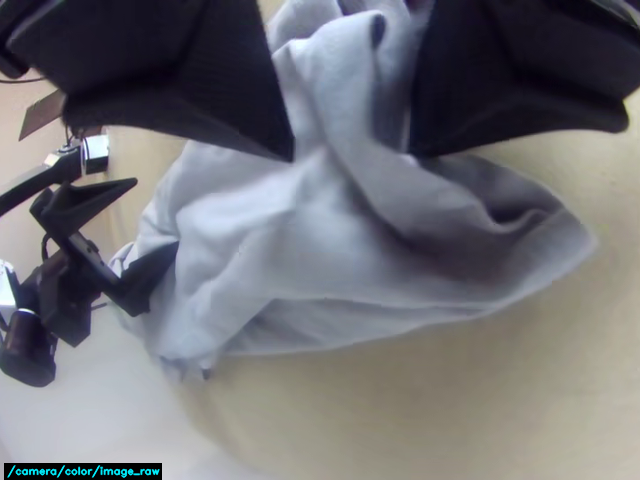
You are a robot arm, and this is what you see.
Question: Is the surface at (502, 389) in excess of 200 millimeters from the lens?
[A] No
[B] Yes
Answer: [A] No

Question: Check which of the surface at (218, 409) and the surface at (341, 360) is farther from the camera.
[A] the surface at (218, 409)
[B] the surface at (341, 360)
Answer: [A] the surface at (218, 409)

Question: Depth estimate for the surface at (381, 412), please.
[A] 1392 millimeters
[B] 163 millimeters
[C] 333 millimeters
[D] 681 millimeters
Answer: [B] 163 millimeters

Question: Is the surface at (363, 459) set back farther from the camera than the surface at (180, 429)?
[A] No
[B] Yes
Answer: [A] No

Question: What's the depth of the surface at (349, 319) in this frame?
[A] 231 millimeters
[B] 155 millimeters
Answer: [B] 155 millimeters

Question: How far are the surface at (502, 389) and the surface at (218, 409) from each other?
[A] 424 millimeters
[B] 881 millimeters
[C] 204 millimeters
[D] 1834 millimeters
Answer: [A] 424 millimeters

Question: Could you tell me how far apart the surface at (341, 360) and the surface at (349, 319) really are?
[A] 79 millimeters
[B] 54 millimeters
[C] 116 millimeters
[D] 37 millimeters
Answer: [D] 37 millimeters

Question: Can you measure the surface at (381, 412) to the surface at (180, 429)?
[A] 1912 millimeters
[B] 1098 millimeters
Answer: [B] 1098 millimeters

